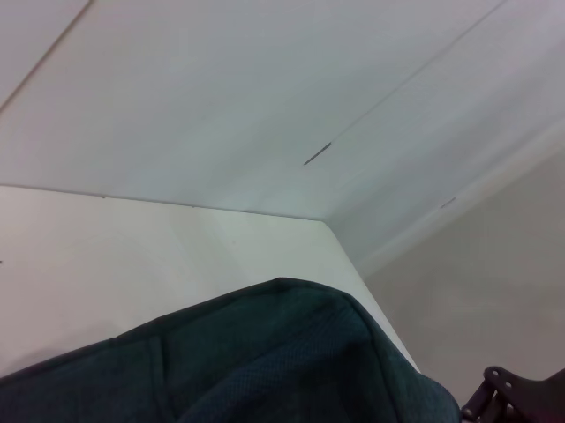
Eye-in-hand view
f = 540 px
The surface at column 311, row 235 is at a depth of 82 cm.
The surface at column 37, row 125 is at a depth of 37 cm.
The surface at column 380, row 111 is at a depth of 62 cm.
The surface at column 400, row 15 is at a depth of 46 cm.
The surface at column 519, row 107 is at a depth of 86 cm.
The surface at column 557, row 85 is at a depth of 86 cm.
